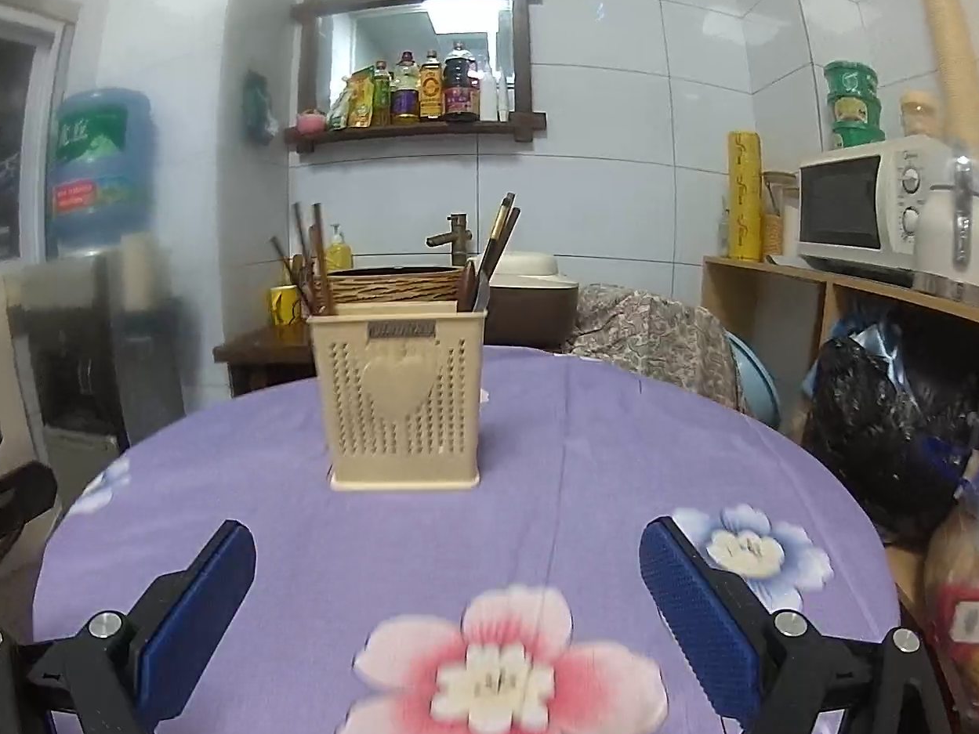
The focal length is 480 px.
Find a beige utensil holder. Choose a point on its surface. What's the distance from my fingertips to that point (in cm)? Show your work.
Where the fingertips would meet: pixel (451, 518), depth: about 12.9 cm
Beige utensil holder: pixel (400, 370), depth: about 38.4 cm
Ahead = object depth - fingertip depth = 38.4 - 12.9 = 25.5 cm
Right of the fingertips: about -3.9 cm
Down from the fingertips: about -4.9 cm
Total distance = sqrt(ahead^2 + right^2 + down^2) = sqrt(25.5^2 + (-3.9)^2 + (-4.9)^2) = 26.3 cm
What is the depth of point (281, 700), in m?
0.20
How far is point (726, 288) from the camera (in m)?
1.28
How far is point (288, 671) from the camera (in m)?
0.22
